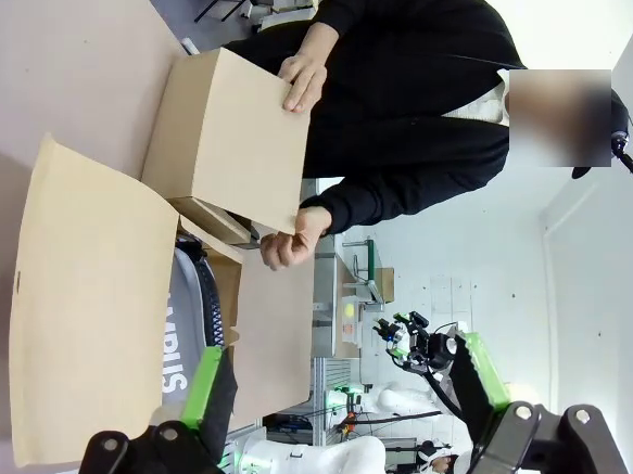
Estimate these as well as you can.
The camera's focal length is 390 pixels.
> How far is the spot at pixel (187, 146) from where the picture was taken in inches?
18.0 inches.
> From the grey pencil case at (181, 346), how far is the spot at pixel (466, 107) in inches?
27.1 inches.
> Is distance camera to the spot at pixel (362, 400) smaller than 42 inches?
Nope.
> What is the distance between the camera and the grey pencil case at (181, 346) in inches?
17.5 inches.
> Estimate the camera's range to the spot at pixel (477, 139). Report lengths in inches.
29.4 inches.
> What depth would a depth sensor at the camera report for the spot at pixel (631, 343) in inches?
79.7 inches.
> Is the spot at pixel (612, 213) further away from the camera than the spot at pixel (466, 107)?
Yep.
